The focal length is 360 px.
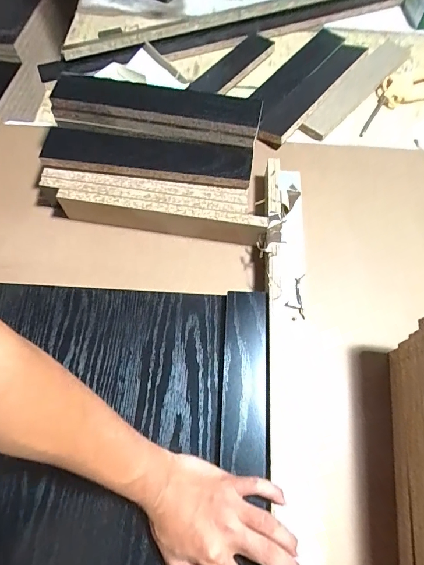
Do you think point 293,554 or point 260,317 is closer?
point 293,554

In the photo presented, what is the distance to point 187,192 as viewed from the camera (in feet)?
1.629

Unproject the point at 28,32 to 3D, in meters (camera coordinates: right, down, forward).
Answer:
(-0.441, -0.601, 0.857)

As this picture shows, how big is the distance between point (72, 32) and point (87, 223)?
1.588 feet

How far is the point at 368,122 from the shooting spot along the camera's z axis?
0.631 meters

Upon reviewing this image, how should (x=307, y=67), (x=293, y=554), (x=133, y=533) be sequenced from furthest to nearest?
(x=307, y=67), (x=133, y=533), (x=293, y=554)

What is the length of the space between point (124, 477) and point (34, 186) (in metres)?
0.451

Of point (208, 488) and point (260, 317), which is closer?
point (208, 488)

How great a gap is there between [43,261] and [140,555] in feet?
1.278

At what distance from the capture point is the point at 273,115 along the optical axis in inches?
24.13

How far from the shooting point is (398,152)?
59.0cm

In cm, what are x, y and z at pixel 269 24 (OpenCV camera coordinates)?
(11.5, -51.3, 70.8)

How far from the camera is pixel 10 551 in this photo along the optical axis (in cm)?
38.7

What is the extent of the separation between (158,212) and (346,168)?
329 millimetres

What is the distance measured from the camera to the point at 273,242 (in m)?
0.478

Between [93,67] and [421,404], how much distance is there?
73.7cm

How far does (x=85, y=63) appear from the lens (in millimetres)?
648

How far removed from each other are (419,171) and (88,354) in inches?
22.51

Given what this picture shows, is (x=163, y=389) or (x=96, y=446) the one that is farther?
(x=163, y=389)

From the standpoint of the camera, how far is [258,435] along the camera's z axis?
39.9cm

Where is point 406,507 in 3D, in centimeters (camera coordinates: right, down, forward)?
(20.9, 24.2, 38.3)

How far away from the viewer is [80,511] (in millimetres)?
389

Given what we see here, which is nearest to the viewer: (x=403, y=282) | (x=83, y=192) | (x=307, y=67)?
(x=83, y=192)
